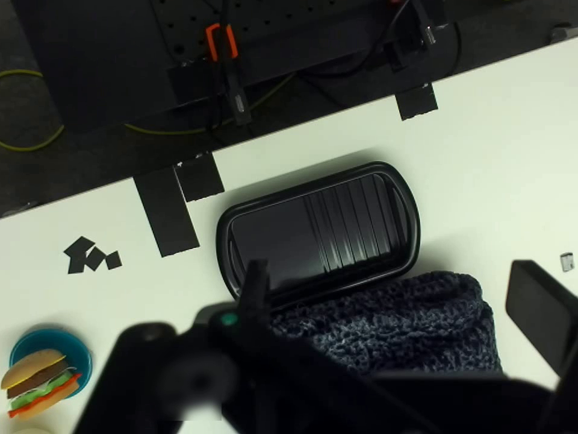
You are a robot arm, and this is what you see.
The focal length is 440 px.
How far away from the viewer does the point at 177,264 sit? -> 22.9 inches.
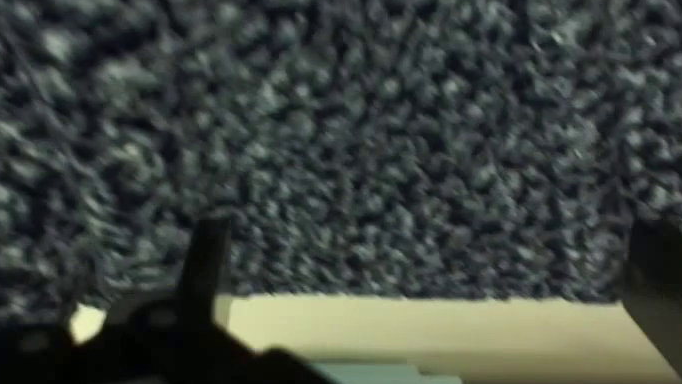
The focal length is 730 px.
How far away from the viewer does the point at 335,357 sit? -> 17.2 inches.
